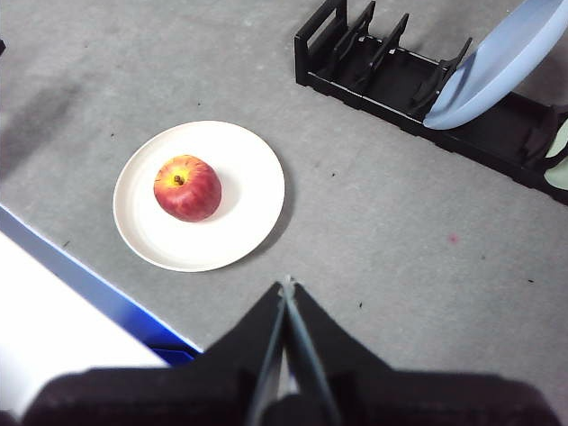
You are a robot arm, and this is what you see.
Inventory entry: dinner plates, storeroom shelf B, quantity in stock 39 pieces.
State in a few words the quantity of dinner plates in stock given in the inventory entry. 39 pieces
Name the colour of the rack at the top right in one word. Black
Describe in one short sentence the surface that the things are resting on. They are resting on a flat grey surface with a few small marks.
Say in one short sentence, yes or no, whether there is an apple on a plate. Yes, an apple is sitting on a plate.
Distance, the black plate rack @ <392, 78> to the red apple @ <187, 187>? (in centimeters) 33cm.
From this vantage point, how far off is the cream yellow plate @ <244, 204>? (in centimeters) 49cm.
